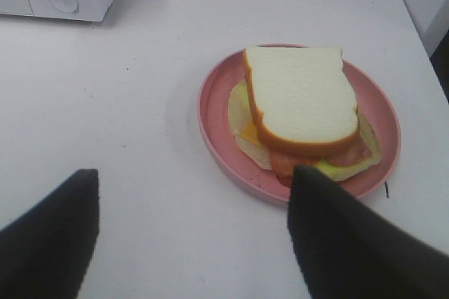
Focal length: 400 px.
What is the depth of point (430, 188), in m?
0.402
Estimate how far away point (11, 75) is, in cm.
48.2
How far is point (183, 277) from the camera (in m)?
0.339
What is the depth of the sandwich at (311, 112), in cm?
40.0
